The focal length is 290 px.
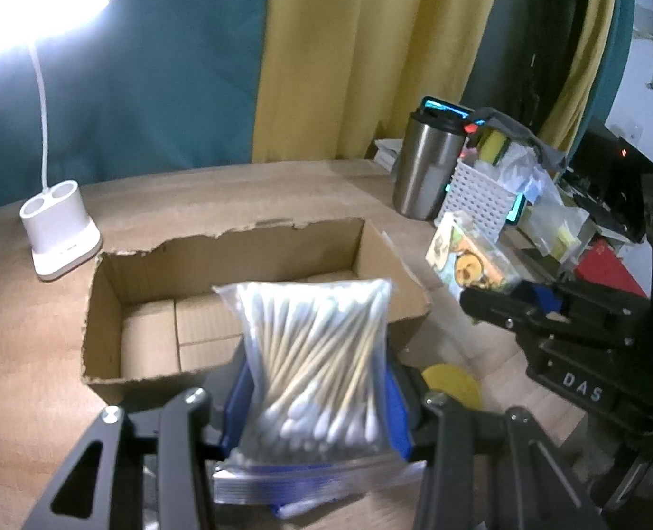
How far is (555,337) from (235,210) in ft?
1.26

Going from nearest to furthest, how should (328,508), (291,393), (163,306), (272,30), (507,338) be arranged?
(291,393)
(328,508)
(163,306)
(507,338)
(272,30)

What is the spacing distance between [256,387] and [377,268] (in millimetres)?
210

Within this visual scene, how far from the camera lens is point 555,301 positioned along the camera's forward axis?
142mm

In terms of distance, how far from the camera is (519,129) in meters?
0.29

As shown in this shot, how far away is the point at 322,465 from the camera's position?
3.46 inches

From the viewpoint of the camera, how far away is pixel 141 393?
14.1 cm

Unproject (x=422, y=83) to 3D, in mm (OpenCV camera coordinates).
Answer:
(200, -370, 489)

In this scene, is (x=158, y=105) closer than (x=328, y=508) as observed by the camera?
No

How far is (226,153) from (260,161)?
0.07m

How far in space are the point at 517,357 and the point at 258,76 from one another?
0.53m

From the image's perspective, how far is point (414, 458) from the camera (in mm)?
66

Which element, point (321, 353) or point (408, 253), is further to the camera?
point (408, 253)

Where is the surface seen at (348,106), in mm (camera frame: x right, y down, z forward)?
(43, -295, 486)

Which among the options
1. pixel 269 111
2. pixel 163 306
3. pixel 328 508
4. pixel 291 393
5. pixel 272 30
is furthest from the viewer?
pixel 269 111

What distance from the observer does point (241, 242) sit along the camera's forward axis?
0.819ft

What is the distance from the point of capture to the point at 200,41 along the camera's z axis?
0.984 ft

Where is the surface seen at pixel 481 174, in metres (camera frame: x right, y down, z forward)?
(0.207, -0.121, 0.336)

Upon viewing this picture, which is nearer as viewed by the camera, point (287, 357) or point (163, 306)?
point (287, 357)

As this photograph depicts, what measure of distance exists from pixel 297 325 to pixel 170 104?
1.435 feet

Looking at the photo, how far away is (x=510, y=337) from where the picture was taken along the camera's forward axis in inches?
11.53

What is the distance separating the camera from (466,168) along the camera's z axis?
1.148 feet
